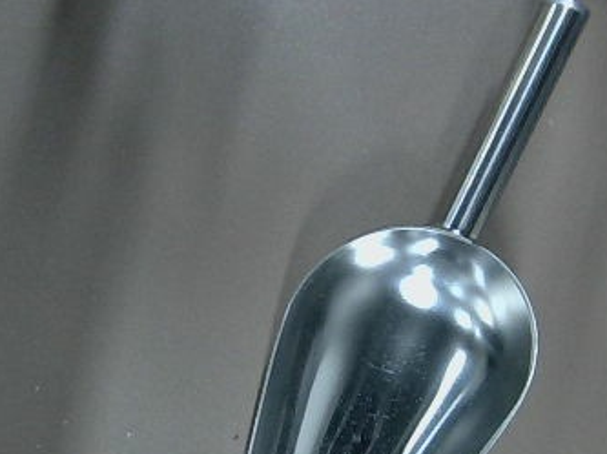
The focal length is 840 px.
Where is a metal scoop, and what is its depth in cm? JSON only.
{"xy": [405, 347], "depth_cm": 33.2}
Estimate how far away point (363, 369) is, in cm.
33.6
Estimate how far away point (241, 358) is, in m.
0.360
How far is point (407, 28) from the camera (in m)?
0.359
